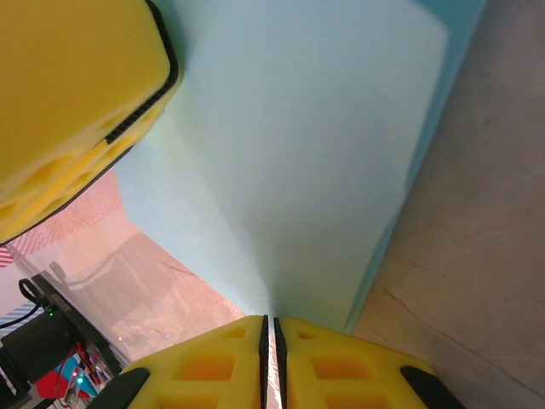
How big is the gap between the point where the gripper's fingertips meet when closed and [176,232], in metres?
0.04

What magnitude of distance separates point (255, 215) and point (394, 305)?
0.04 metres

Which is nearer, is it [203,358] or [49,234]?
[203,358]

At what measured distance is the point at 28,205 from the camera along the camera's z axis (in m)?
0.07

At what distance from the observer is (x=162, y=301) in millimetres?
154

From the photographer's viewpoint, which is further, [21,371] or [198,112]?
[21,371]

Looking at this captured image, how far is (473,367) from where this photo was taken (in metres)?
0.06

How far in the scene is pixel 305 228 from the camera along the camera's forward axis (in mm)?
69

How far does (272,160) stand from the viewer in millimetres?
66

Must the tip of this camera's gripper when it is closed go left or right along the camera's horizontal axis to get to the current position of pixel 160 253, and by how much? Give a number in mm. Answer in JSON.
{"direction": "left", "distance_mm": 42}

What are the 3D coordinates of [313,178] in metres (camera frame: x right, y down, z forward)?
(0.008, -0.005, 0.061)

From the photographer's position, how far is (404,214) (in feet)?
0.17

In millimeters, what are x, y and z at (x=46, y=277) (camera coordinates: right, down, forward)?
(-280, 90, 418)

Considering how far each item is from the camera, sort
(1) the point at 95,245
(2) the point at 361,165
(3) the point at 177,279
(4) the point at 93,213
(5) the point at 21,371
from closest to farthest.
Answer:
1. (2) the point at 361,165
2. (3) the point at 177,279
3. (4) the point at 93,213
4. (1) the point at 95,245
5. (5) the point at 21,371

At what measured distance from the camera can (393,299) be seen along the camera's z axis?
2.45 inches

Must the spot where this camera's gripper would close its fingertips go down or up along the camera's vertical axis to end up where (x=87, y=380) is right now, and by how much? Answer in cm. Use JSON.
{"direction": "down", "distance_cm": 18.2}

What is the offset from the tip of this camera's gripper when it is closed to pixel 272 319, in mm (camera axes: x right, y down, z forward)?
(0, -3, 2)

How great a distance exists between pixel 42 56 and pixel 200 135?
0.04 m

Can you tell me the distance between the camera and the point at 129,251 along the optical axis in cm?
15.0

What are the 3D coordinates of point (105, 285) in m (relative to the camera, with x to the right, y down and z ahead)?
(-0.107, 0.052, 0.217)

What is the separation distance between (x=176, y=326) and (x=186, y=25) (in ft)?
0.44

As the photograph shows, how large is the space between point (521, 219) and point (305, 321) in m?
0.05

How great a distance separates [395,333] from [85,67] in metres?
0.07

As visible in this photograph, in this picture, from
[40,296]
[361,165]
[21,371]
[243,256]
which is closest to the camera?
[361,165]

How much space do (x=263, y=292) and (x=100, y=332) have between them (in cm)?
31.7

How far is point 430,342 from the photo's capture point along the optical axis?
61 mm

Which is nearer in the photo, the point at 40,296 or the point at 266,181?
the point at 266,181
